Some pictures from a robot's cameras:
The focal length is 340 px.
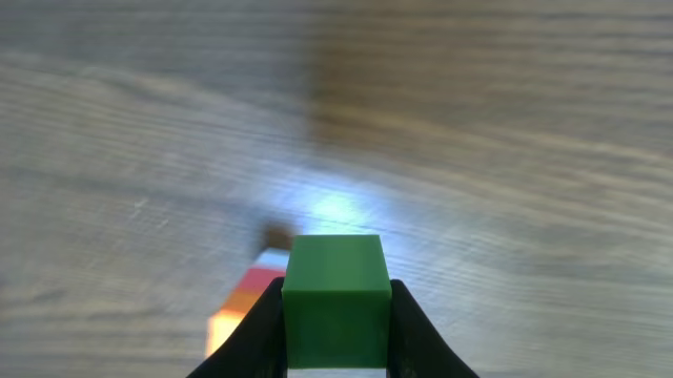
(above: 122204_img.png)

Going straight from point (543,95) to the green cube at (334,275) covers 18.2 cm.
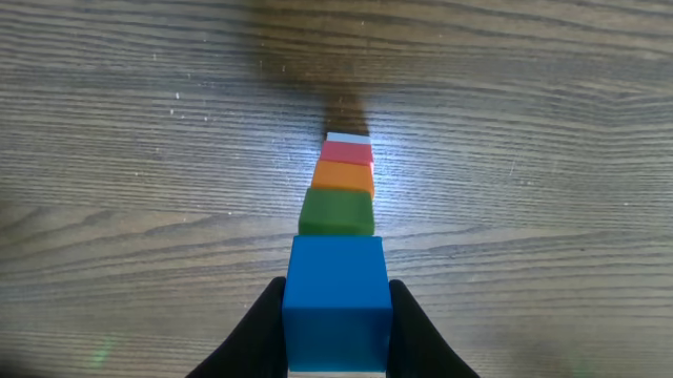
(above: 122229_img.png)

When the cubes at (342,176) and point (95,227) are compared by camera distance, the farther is point (95,227).
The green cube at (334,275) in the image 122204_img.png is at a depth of 8.7 cm.
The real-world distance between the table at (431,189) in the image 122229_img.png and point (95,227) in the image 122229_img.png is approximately 23.5 cm.
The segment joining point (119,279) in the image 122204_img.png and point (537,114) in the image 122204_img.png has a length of 29.6 cm.
